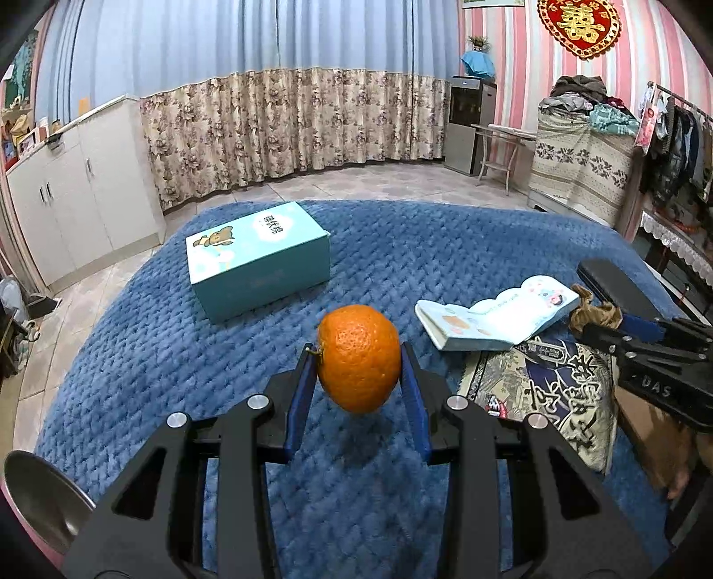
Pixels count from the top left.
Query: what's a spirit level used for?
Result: it's used to check whether a surface is perfectly horizontal or vertical.
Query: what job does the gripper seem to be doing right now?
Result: it seems to be picking up or moving an orange held between its jaws.
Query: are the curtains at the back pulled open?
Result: no, they're drawn closed across the back of the room.
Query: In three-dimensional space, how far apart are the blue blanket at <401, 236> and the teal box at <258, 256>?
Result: The teal box at <258, 256> lies at a distance from the blue blanket at <401, 236> of about 15.3 cm.
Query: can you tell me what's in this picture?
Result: a black gripper holds an orange above a quilted blue cover with a teal box, an open light blue packet and a patterned packet on it, in a room with curtains, white cabinets and a clothes rack.
